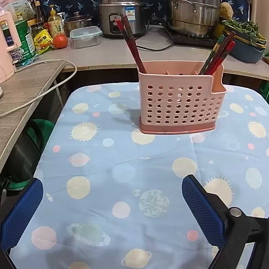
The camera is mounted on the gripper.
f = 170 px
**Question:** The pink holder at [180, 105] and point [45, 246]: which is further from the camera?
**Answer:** My answer is the pink holder at [180, 105].

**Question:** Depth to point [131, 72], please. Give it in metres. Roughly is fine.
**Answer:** Approximately 0.59 m.

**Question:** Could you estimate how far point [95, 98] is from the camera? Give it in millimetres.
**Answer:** 478 mm or so.

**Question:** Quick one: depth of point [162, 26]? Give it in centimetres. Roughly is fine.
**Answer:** It's roughly 92 cm from the lens.

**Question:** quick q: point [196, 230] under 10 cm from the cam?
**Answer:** No

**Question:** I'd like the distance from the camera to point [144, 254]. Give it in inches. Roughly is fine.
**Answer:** Somewhere near 8 in.

